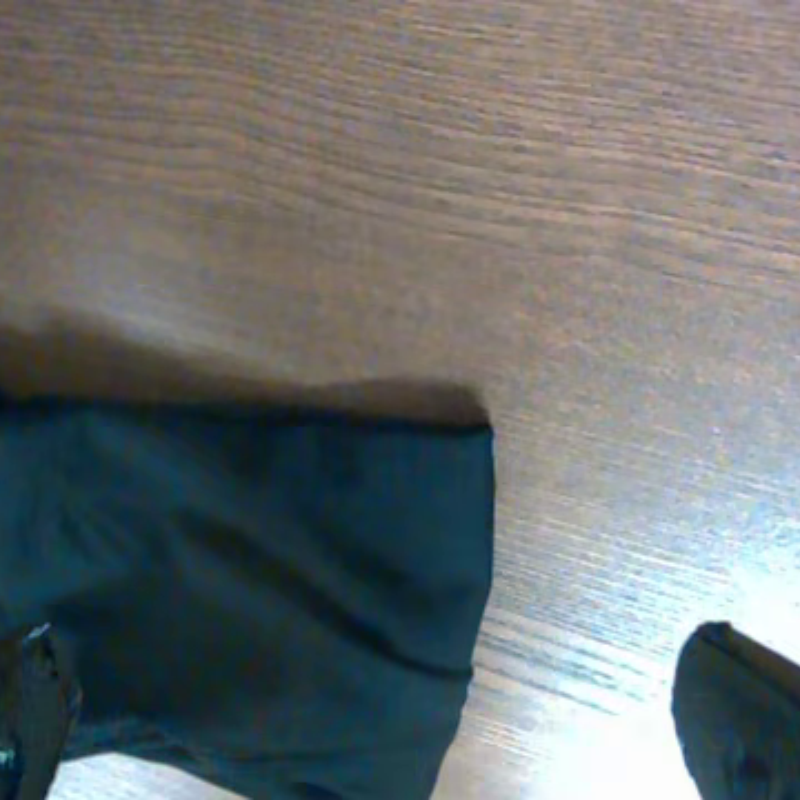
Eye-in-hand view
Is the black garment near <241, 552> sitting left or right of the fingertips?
Left
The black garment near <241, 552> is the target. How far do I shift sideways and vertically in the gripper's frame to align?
Left by 5.0 cm, down by 9.5 cm
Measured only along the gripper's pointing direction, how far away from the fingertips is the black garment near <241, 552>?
15.1 cm
